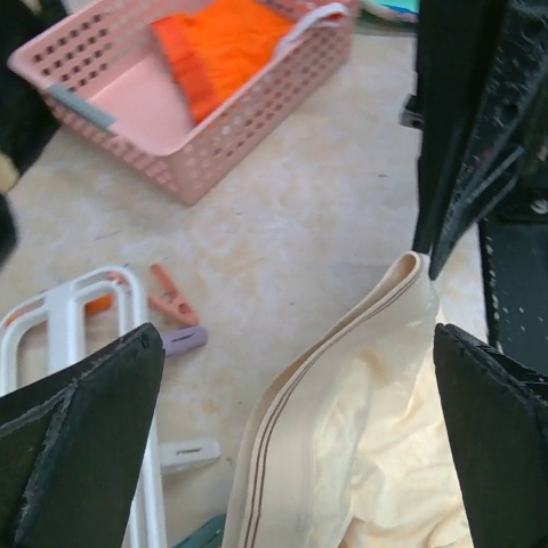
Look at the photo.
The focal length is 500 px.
Q: If the wrist camera were rolled a half turn about its viewing axis before the shot, which side of the purple clip near (183, 339) would the underwear near (344, 468) appear on, right or left?
A: left
Q: Suppose the underwear near (344, 468) stays put and the purple clip near (183, 339) is blown away from it. Would the purple clip near (183, 339) drift to the right in the photo?
A: no
